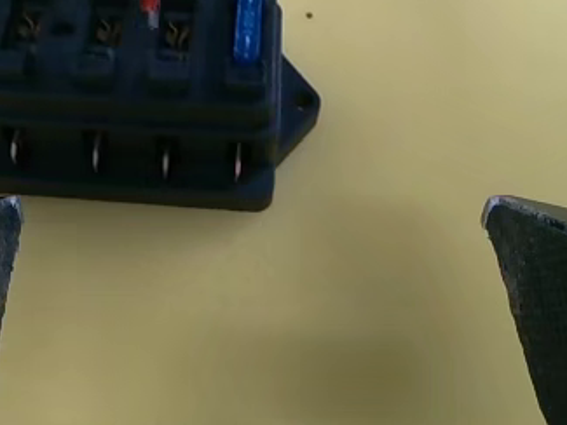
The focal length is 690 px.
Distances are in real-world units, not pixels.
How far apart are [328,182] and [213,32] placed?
4.2 centimetres

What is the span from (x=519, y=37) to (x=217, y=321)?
0.11 meters

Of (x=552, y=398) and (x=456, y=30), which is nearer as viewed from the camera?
(x=552, y=398)

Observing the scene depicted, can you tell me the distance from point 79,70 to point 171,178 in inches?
1.18

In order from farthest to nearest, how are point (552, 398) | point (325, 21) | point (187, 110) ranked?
1. point (325, 21)
2. point (187, 110)
3. point (552, 398)

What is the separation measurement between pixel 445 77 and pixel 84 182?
8.9 centimetres

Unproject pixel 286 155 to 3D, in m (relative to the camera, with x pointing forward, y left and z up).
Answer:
(0.155, 0.000, 0.013)

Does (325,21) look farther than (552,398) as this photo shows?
Yes

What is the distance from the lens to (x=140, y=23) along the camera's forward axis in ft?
0.44

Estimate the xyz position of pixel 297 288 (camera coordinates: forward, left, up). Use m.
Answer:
(0.140, -0.002, -0.015)

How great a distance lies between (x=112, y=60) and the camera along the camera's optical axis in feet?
0.42

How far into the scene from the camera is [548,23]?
0.18 meters

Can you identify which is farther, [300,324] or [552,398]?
[300,324]

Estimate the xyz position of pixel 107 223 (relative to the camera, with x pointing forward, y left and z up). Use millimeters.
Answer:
(144, 38, -2)

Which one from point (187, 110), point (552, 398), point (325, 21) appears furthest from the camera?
point (325, 21)

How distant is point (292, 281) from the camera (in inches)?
5.55

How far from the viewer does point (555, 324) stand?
90mm

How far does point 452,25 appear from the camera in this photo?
178 mm

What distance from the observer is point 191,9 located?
13.5cm

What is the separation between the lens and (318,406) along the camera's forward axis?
0.13 metres

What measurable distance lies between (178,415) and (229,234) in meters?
0.04

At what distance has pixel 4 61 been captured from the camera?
0.12 metres

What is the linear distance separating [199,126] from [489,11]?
0.09 metres
